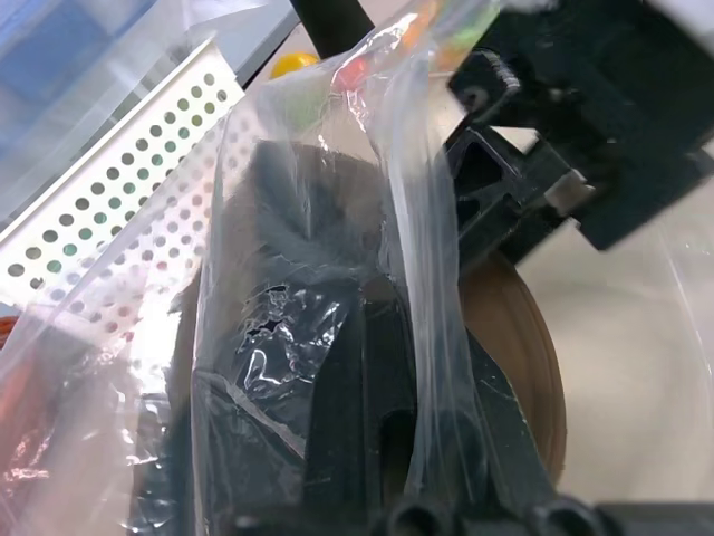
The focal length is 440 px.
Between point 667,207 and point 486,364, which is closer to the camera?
point 486,364

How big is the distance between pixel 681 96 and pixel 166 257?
34.4 cm

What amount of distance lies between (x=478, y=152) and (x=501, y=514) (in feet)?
0.297

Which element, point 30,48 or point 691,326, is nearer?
point 691,326

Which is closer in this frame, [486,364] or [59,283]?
[486,364]

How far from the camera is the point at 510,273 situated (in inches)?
5.48

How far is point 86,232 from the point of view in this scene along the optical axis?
0.328m

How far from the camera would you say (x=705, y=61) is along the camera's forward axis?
0.082m

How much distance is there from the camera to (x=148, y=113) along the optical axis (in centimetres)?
33.7

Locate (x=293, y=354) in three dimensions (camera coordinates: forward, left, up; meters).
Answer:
(0.120, 0.016, -0.023)

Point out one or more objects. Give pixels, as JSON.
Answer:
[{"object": "cap", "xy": [517, 336]}]

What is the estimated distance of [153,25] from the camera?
33.8 cm

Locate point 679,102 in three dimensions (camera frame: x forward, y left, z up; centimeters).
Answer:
(8.7, -6.5, 3.4)

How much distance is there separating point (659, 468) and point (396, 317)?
13.7 centimetres

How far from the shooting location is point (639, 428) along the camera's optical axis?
16.2cm

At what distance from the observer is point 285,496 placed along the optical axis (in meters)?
0.112

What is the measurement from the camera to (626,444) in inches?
6.31

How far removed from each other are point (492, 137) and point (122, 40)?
33.4 centimetres
